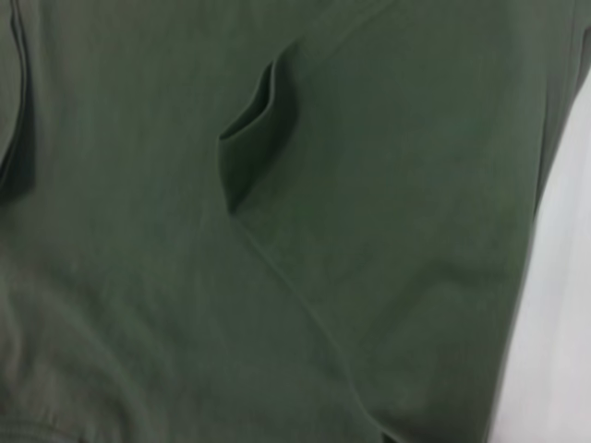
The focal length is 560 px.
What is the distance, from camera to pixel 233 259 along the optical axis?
0.880 ft

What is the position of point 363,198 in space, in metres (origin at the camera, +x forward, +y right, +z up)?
(0.250, 0.028, 0.011)

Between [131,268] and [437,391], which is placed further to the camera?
[131,268]

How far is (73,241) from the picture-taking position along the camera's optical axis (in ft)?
1.001

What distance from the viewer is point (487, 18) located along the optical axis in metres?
0.247

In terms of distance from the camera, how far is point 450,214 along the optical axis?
234 millimetres

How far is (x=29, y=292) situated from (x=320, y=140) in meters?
0.181

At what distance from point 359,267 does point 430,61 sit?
0.321 feet

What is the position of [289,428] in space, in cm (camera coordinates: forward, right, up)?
(24.7, -0.5, -9.0)

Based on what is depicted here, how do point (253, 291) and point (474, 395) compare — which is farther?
point (253, 291)

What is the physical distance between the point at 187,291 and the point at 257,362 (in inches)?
1.95

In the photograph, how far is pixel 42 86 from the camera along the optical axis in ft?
1.125

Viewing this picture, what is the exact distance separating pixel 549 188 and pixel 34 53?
0.308 meters

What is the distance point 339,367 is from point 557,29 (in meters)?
0.169

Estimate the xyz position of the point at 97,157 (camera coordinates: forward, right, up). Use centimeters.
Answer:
(31.3, -11.3, 3.7)

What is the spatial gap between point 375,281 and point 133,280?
126mm

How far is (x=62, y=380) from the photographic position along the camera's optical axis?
0.291 meters

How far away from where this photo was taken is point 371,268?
0.798 feet

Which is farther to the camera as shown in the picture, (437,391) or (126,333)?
(126,333)

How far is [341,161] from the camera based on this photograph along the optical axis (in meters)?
0.258

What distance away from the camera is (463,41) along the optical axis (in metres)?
0.249
